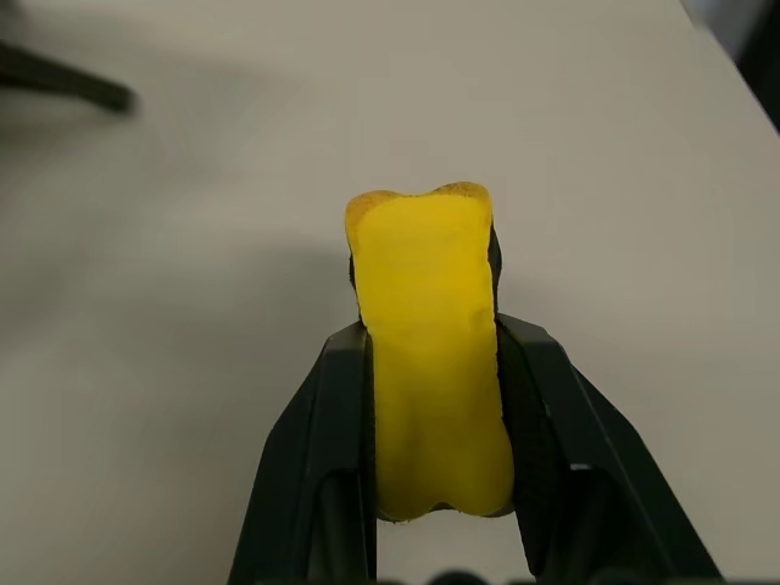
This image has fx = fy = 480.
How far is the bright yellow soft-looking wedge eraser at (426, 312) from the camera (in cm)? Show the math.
Real size ~ 5.9 cm
Edges: (417, 195), (442, 503)
Apparent size = sqrt((442 - 417)**2 + (503 - 195)**2) = 309 px
Distance = focal length * real size / apparent size = 480 * 5.9 / 309 = 9.2 cm
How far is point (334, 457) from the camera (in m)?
0.062
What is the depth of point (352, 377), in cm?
7.2
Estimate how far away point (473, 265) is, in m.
0.093
